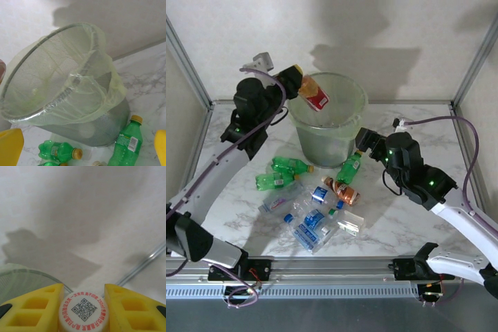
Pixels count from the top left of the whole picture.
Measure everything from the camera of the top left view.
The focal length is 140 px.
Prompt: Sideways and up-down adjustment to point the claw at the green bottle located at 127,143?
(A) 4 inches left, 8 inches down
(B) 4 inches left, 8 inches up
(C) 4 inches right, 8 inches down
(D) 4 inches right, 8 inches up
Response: C

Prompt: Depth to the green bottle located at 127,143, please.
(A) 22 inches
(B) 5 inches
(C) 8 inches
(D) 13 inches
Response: D

